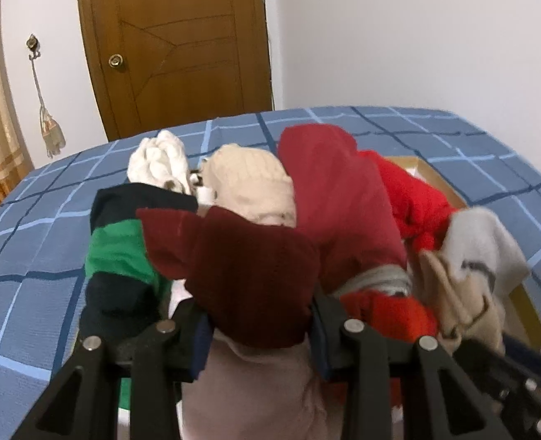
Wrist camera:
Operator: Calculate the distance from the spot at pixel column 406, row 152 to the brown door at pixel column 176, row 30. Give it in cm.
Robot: Approximately 113.2 cm.
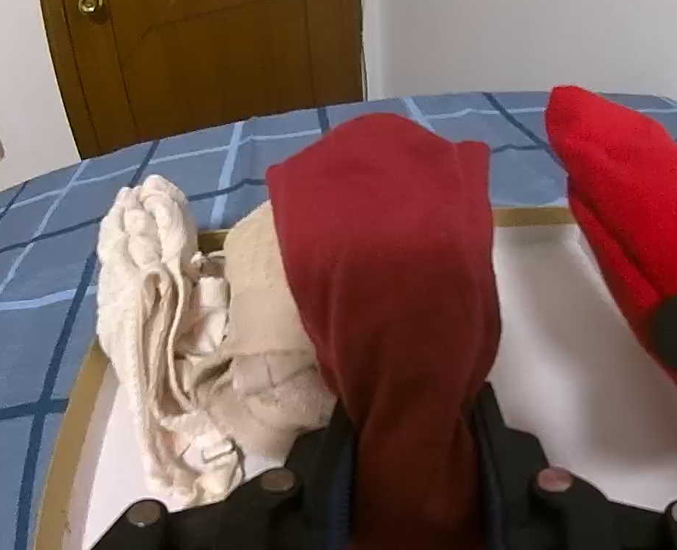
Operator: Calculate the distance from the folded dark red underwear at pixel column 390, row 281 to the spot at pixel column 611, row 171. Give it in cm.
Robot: Approximately 7.5 cm.
